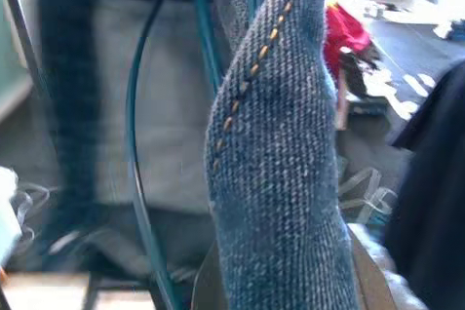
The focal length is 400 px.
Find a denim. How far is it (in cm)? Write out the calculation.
Location: (285, 244)
Endpoints: (205, 161), (333, 148)
Span in pixels = √((333 - 205)² + (161 - 148)²) = 129 px
Actual span ≈ 2.1 cm
Distance from the camera = focal length · actual span / span in pixels = 400 · 2.1 / 129 = 6.5 cm
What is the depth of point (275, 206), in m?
0.06
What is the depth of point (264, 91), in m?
0.06
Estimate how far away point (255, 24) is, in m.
0.07
